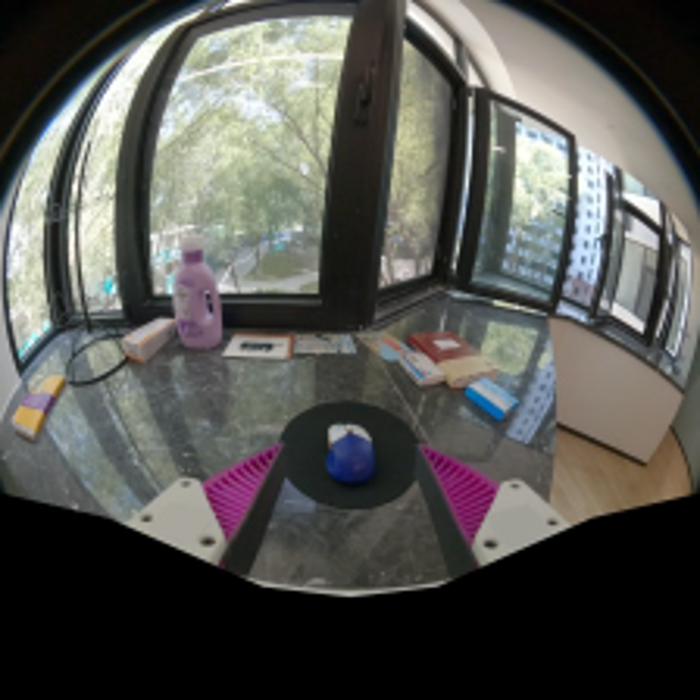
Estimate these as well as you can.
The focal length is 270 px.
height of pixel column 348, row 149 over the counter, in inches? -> 19.0 inches
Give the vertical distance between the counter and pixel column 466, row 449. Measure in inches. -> 0.0 inches
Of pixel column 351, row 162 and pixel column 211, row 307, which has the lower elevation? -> pixel column 211, row 307
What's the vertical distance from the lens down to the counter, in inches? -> 12.8 inches
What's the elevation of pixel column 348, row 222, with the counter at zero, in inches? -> 11.7 inches
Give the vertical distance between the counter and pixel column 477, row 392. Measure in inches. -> 0.9 inches
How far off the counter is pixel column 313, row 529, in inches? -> 0.0 inches
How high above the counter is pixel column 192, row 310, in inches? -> 4.1 inches
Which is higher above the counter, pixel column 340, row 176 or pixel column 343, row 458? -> pixel column 340, row 176
